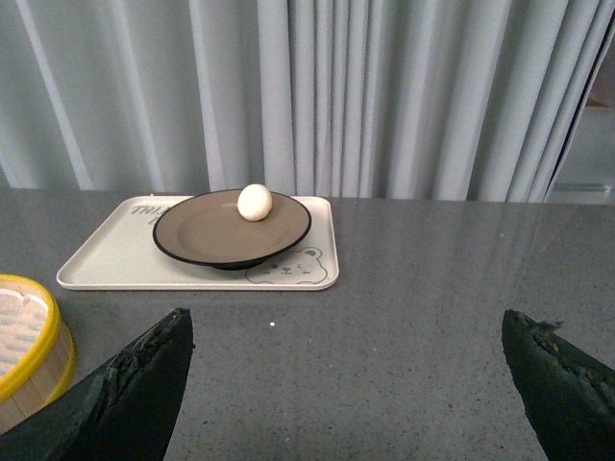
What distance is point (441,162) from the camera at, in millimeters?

Looks like 722 millimeters.

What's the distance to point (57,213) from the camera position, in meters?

Approximately 0.685 meters.

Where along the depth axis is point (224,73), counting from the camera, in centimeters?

About 63.3 centimeters.

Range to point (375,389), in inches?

13.9 inches from the camera.

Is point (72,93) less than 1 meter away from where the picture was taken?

Yes.

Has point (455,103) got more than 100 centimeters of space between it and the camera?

No.

